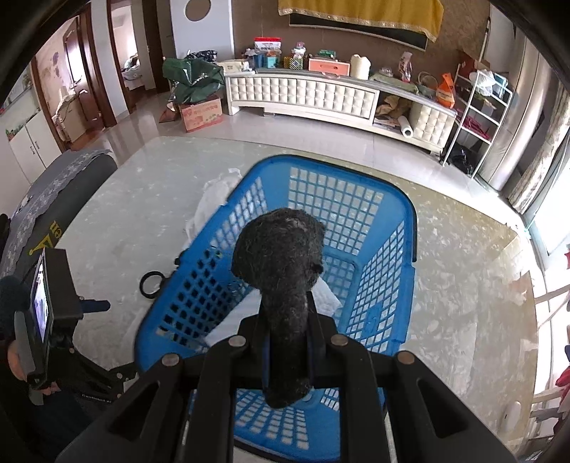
What's the z-distance of the open blue basket near 392,249 from the camera?
=> about 7.9 inches
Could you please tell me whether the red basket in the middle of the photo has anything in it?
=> The basket is blue, and yes, it does.
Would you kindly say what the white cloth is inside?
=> The blue basket.
Depth to the white sideboard near 303,93, please.
=> about 47.5 inches
Tell me the distance between the camera and point 258,320.
=> about 3.6 inches
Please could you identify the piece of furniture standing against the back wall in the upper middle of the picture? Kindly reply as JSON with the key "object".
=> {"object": "white sideboard"}
